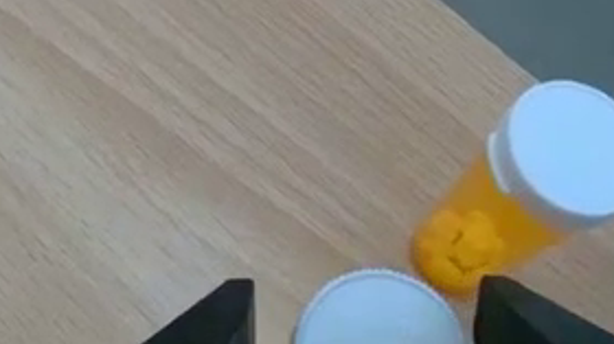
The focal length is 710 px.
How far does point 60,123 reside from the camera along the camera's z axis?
0.173 m

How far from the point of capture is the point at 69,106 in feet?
0.577

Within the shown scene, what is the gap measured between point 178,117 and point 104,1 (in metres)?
0.040

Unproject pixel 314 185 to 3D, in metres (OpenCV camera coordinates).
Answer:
(0.002, 0.003, 0.179)

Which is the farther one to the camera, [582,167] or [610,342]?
[582,167]

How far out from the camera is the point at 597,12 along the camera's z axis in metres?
1.535

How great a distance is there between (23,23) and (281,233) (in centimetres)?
8.7

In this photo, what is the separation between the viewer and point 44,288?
6.11 inches

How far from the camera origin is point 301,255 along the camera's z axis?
0.171 meters

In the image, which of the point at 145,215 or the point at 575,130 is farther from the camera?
the point at 145,215

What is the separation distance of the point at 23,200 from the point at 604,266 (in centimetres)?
14.6

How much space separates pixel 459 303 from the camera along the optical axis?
174 mm

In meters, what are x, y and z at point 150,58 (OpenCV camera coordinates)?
(-0.041, -0.030, 0.186)

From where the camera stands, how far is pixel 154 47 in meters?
0.187

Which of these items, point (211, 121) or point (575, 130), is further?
point (211, 121)

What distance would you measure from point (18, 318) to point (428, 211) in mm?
101

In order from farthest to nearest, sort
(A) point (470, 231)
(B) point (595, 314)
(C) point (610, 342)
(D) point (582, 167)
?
1. (B) point (595, 314)
2. (A) point (470, 231)
3. (D) point (582, 167)
4. (C) point (610, 342)

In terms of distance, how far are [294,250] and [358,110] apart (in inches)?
1.73

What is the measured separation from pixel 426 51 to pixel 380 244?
6.0 cm

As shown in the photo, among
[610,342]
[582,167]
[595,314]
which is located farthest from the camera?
[595,314]

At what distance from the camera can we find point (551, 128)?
0.409 feet

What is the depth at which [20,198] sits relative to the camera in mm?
162

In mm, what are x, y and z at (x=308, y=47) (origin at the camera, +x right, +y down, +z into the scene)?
(0, -34, 197)
